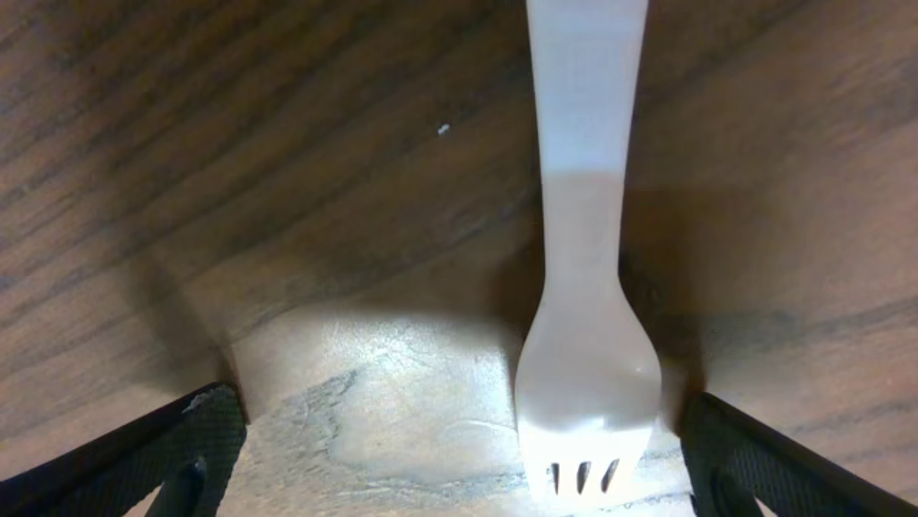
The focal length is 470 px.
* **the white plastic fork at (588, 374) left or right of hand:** right
